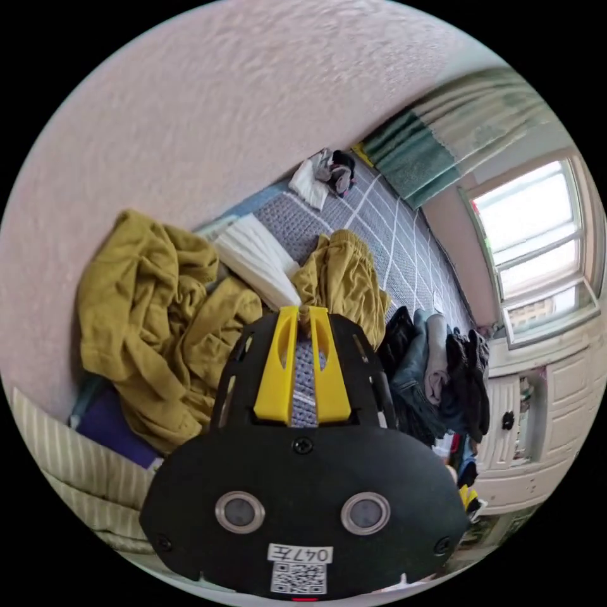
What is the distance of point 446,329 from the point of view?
2.083ft

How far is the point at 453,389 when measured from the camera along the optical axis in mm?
457
